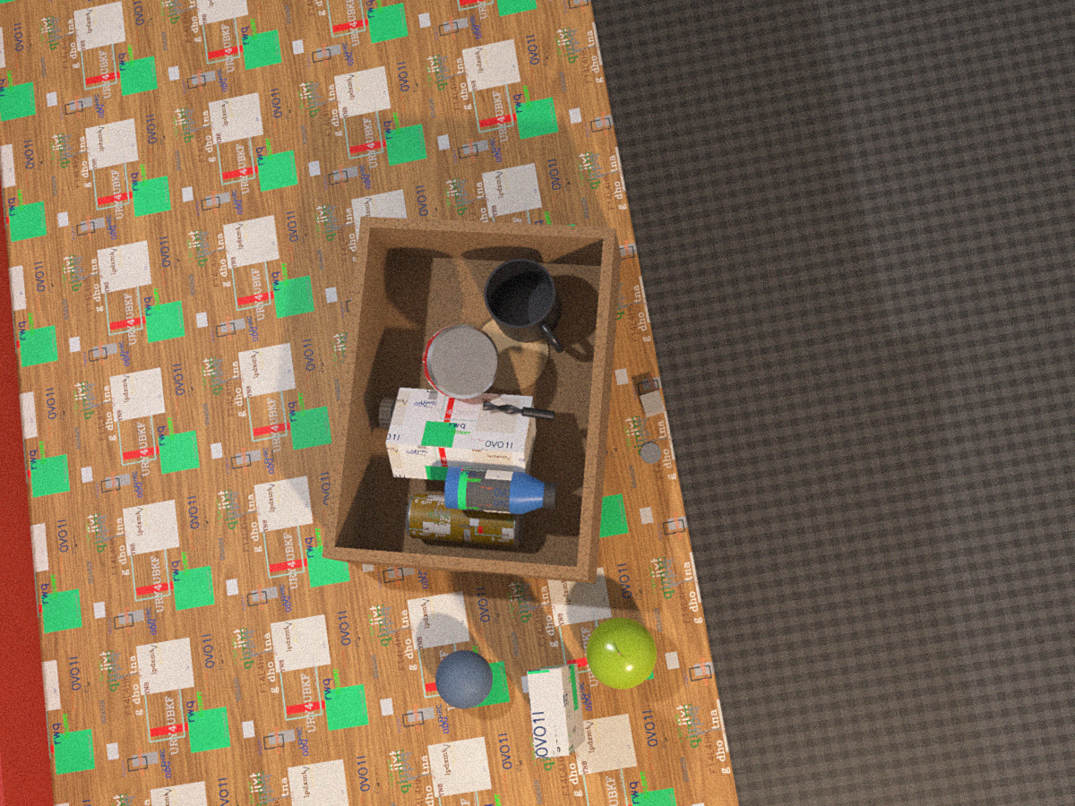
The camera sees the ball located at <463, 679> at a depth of 1.45 metres.
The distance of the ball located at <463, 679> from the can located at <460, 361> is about 0.36 metres.
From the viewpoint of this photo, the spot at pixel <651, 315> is 2.20 metres away.
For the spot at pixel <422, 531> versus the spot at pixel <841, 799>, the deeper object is the spot at pixel <841, 799>.
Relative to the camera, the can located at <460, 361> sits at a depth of 1.45 metres.
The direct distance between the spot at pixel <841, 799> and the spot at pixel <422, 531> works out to 0.94 metres.
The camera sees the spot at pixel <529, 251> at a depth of 1.54 metres.
